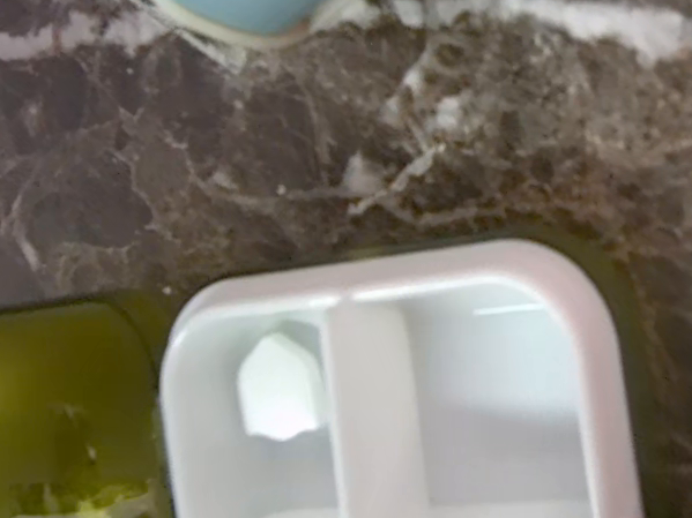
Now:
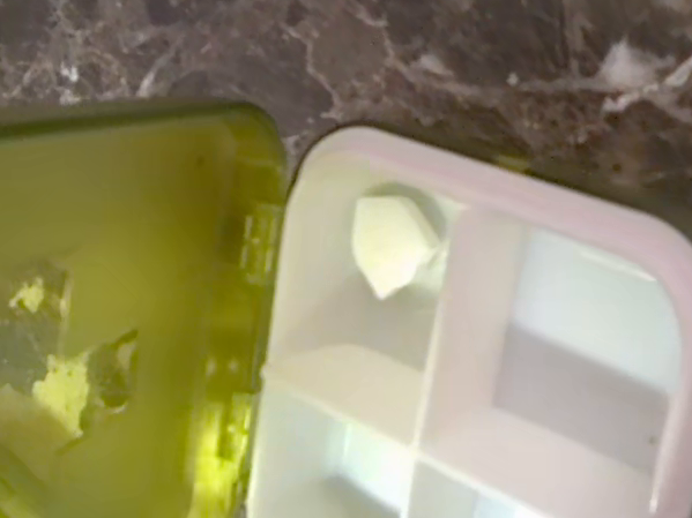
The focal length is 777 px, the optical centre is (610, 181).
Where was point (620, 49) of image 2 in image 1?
[356, 160]
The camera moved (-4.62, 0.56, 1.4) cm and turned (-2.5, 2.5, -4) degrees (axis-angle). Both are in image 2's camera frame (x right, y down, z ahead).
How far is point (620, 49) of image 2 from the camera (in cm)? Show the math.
Match in image 1: (356, 160)
Lens distortion: small, but non-square pixels can throw off triangulation
Depth by eye ≈ 10.6 cm
